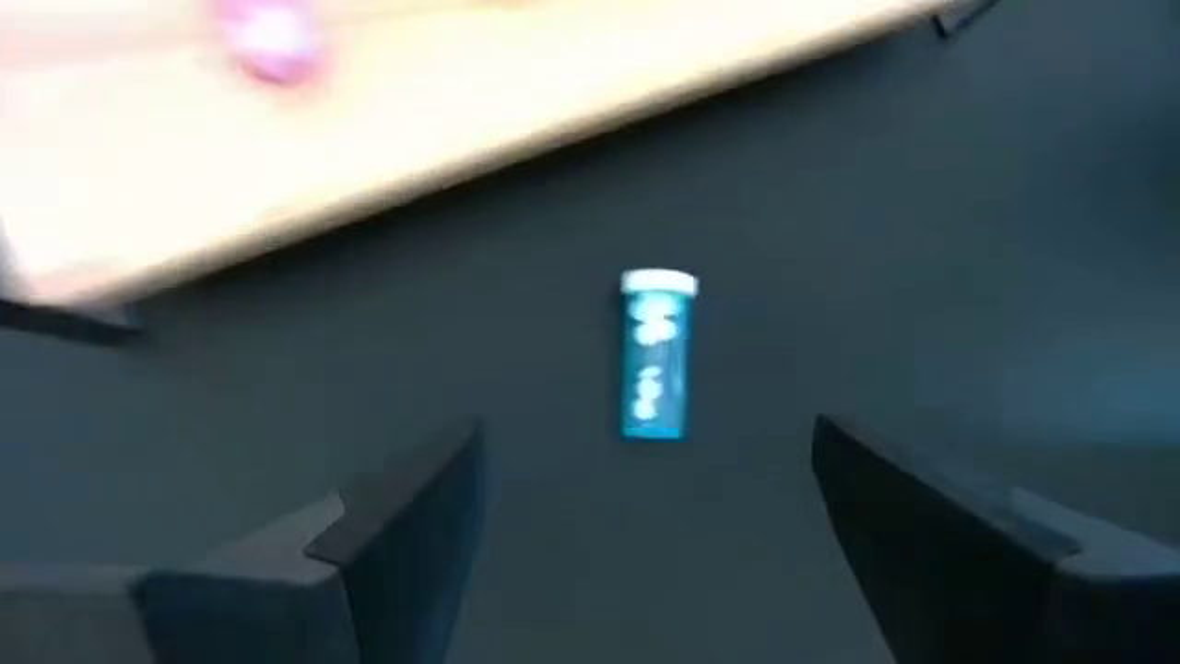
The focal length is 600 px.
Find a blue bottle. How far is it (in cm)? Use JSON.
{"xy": [657, 288], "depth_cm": 24.4}
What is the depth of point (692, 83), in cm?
22.1
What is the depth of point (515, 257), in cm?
24.0
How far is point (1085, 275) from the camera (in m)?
0.322
